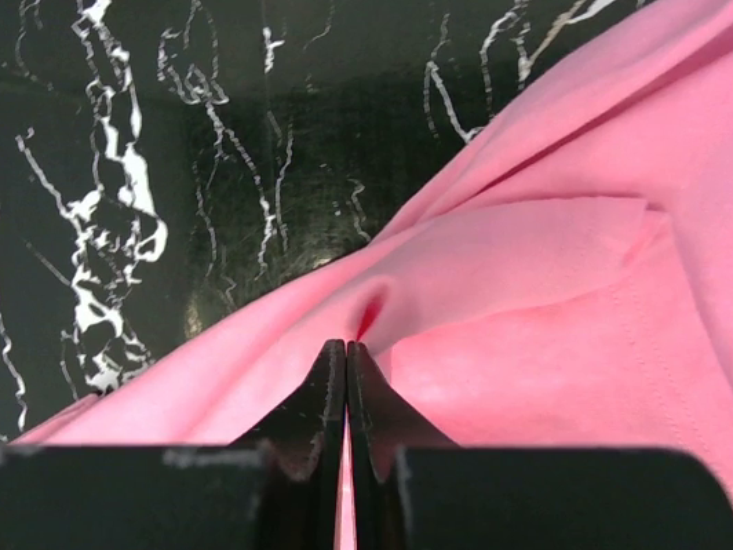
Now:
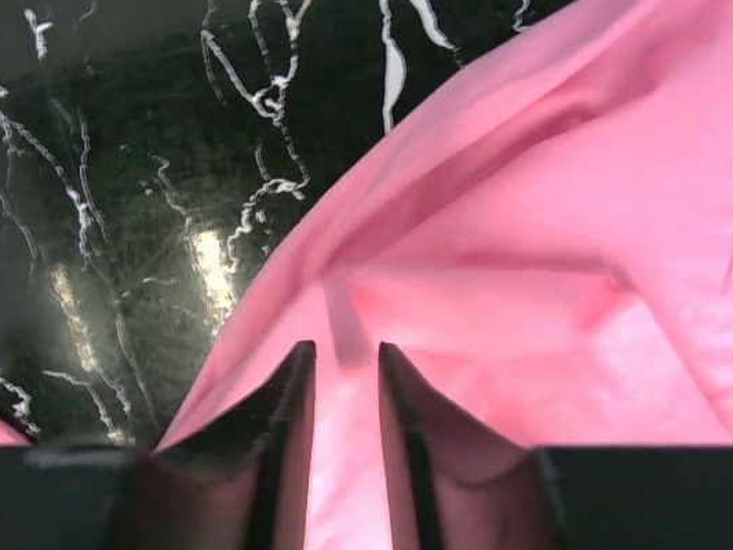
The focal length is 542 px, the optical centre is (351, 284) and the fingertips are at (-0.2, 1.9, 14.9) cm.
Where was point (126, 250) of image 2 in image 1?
[302, 266]
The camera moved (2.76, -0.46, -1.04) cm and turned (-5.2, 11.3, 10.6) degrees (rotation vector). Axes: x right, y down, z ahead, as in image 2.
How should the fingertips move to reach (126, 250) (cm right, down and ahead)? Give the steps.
Same point in image 1: (302, 266)
Lens distortion: small
Corrected for the turn = (302, 266) rotated by (5.2, -11.3, -10.6) degrees = (183, 235)
Parallax in x = 183 - 126 = 57 px
Pixels from centre = 183 - 351 = -168 px
Depth = (focal length * move right - pixels from centre * move ahead) / parallax = (542 * 2.76 - (-168) * (-1.04)) / 57 = (1495.92 - 174.72) / 57 = 1321.2 / 57 = 23.2 cm
Right of the camera = (x - centre x) * depth / focal length = (126 - 351) * 23.2 / 542 = -9.6 cm
Down from the camera = (y - centre y) * depth / focal length = (250 - 284) * 23.2 / 542 = -1.5 cm
Offset = (right, down, depth) - fingertips = (-9.6, -1.5, 23.2) - (-0.2, 1.9, 14.9) = (-9.4, -3.4, 8.3) cm
If I closed now, would that point be between the fingertips? no
